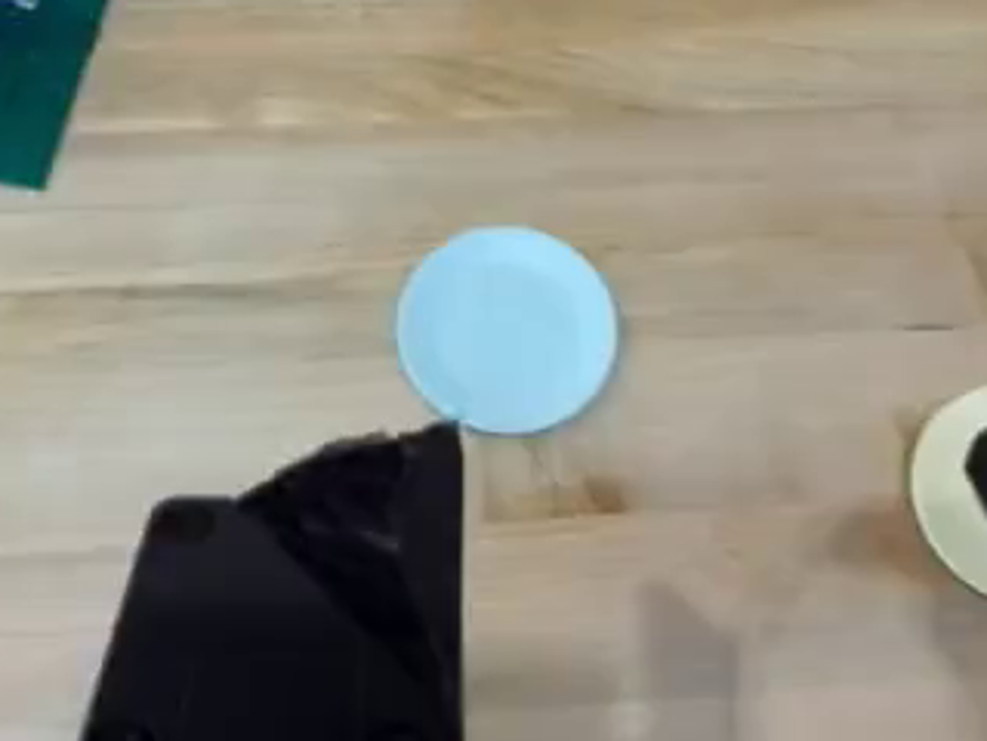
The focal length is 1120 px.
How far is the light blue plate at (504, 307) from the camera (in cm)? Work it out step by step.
Physical size ~ 11.4 cm
Edges: (430, 254), (582, 407)
Apparent size = sqrt((582 - 430)**2 + (407 - 254)**2) = 216 px
Depth = focal length * physical size / apparent size = 1120 * 11.4 / 216 = 59.1 cm
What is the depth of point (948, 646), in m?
0.56
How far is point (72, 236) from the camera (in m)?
0.60
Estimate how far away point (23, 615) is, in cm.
53.5
